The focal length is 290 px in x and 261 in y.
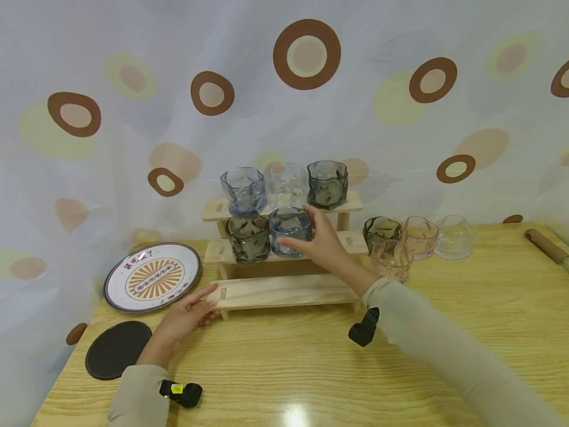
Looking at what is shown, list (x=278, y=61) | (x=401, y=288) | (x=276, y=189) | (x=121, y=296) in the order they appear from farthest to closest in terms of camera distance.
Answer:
1. (x=121, y=296)
2. (x=276, y=189)
3. (x=278, y=61)
4. (x=401, y=288)

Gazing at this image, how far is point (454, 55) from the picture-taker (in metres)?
0.450

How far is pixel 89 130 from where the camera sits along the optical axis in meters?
0.463

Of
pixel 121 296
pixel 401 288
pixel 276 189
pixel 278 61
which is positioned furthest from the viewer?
pixel 121 296

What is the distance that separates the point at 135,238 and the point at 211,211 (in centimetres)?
27.5

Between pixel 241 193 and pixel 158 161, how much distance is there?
178mm

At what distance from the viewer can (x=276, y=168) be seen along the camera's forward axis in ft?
1.859

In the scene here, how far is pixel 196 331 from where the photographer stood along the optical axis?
0.531m

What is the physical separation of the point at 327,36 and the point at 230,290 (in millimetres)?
482

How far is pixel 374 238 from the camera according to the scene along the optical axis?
640 mm

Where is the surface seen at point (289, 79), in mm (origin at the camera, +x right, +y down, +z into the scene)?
(8, -234, 463)

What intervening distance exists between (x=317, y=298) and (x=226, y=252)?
18.7 centimetres

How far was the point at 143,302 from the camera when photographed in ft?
1.891

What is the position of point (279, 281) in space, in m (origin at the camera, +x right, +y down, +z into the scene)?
(-0.010, 0.141, 0.548)

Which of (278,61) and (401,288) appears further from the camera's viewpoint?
(278,61)

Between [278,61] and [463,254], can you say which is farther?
[463,254]

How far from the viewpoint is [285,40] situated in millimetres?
427

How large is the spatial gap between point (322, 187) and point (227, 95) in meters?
0.229

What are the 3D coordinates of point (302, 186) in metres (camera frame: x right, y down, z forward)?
(0.034, -0.053, 0.533)

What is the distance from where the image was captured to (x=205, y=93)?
46.6cm

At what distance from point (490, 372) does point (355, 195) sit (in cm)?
34.9

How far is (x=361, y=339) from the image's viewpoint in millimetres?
408

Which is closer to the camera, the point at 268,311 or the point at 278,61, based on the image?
the point at 278,61
